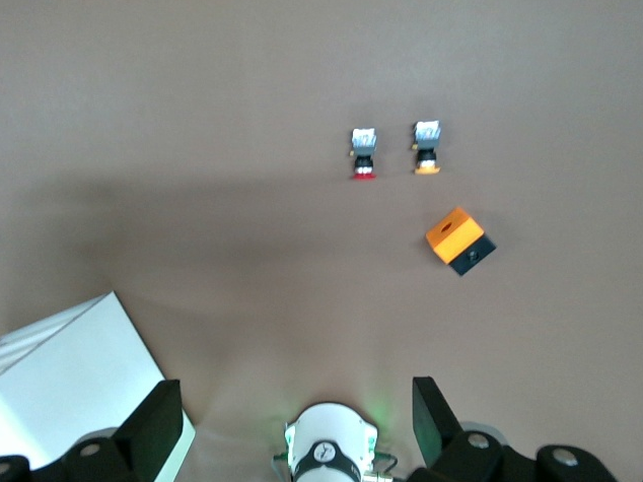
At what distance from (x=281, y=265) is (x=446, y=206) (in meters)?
0.301

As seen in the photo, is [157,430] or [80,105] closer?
[157,430]

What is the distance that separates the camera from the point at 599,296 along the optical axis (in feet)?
2.216

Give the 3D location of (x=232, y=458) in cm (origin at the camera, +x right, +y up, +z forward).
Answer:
(-19.5, -47.8, 85.8)

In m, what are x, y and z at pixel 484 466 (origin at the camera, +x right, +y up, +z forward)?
(0.039, -0.055, 0.094)

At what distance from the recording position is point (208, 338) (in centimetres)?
76.2

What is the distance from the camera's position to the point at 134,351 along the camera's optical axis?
2.405 feet

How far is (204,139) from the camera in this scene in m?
0.643

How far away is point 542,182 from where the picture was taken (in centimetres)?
62.3

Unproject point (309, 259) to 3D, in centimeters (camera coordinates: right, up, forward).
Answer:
(-2.1, -3.2, 69.5)

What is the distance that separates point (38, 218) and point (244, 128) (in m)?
0.424

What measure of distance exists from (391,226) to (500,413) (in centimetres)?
44.5

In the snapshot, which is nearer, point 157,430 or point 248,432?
point 157,430

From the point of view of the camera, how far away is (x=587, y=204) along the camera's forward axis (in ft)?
2.059

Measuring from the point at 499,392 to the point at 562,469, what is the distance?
0.760 m

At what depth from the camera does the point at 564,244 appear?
2.137 feet

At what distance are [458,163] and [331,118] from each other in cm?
21.6

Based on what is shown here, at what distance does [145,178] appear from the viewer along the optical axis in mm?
671

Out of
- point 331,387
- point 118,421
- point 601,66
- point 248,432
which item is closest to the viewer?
point 601,66

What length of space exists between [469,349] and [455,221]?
270 mm

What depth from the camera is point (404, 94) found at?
599 millimetres

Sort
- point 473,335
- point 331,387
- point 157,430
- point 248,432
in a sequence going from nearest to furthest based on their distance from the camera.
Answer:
point 157,430, point 473,335, point 331,387, point 248,432

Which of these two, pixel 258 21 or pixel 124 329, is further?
pixel 124 329
